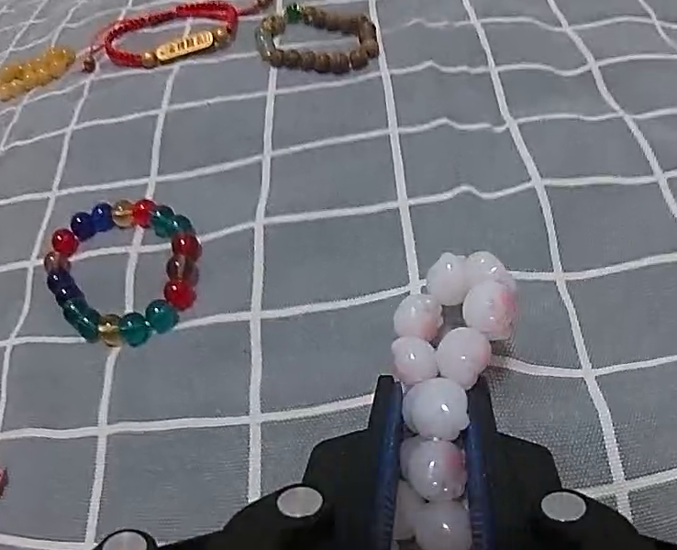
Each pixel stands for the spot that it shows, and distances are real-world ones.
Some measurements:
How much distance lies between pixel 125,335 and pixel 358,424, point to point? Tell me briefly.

~3.2 inches

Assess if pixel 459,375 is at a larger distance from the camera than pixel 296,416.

nope

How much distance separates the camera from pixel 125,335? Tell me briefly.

I'd estimate 6.7 inches.

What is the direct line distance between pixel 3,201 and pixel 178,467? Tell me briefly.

They're about 6.4 inches apart.

